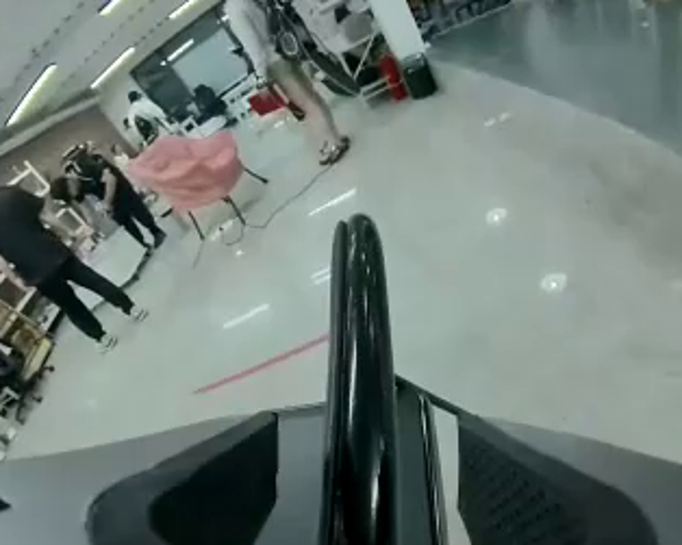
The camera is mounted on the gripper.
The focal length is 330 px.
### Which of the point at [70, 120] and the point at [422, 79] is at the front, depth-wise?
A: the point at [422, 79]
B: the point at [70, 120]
A

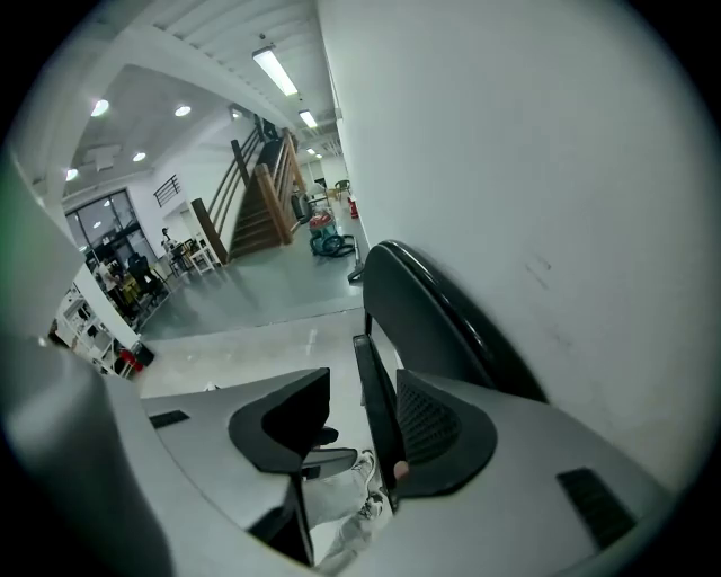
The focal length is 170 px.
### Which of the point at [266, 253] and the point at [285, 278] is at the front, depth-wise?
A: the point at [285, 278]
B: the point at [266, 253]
A

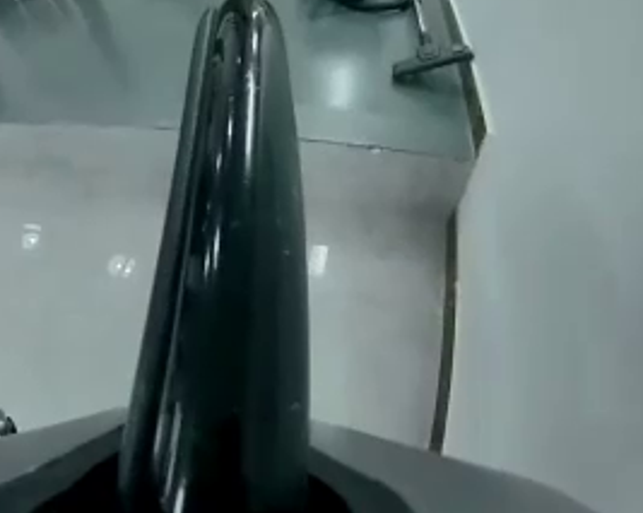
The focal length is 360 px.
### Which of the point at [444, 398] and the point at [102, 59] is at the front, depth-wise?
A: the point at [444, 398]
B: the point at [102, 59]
A

